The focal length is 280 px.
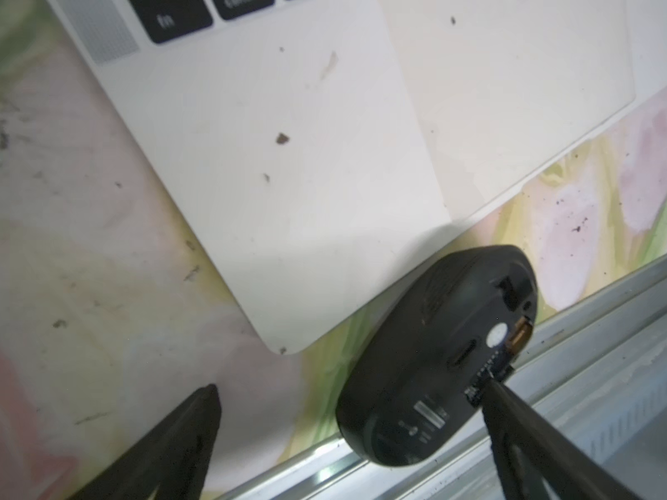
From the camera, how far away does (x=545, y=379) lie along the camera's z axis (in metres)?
0.168

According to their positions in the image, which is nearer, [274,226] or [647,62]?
[274,226]

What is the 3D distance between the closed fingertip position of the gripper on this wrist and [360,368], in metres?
0.011

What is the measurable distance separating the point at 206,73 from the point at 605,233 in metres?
0.229

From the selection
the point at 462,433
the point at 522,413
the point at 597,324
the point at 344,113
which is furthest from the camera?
the point at 597,324

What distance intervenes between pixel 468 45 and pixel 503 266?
8.5 cm

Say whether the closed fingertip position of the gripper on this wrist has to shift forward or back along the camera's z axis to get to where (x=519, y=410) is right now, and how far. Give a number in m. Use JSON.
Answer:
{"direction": "back", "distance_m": 0.017}

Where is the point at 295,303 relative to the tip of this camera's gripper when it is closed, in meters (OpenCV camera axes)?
(-0.020, -0.030, 0.009)

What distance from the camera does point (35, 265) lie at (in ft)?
0.269

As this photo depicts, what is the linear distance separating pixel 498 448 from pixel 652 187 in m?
0.210

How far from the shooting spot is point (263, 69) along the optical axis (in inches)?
3.53

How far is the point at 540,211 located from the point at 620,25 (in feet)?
0.317

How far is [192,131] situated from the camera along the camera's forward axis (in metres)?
0.087

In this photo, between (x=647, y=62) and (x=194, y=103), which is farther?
(x=647, y=62)

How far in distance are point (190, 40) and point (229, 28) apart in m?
0.012

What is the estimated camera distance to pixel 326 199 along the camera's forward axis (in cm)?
10.4

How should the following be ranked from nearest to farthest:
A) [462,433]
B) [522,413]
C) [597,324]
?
[522,413] → [462,433] → [597,324]

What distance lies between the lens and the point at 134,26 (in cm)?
7.8

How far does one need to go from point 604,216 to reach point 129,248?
0.796ft

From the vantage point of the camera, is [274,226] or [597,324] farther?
[597,324]

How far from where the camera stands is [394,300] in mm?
122

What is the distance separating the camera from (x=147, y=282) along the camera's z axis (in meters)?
0.091

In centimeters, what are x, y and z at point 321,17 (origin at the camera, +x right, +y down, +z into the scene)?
(-0.4, -7.2, 9.1)

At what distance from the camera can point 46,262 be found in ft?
0.271

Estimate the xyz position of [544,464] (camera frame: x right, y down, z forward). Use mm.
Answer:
(52, 50, 67)

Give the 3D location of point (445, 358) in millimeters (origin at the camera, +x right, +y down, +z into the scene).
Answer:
(38, 35, 94)

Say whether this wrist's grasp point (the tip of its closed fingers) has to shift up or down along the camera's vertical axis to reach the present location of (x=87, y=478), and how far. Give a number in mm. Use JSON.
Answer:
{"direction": "down", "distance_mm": 19}
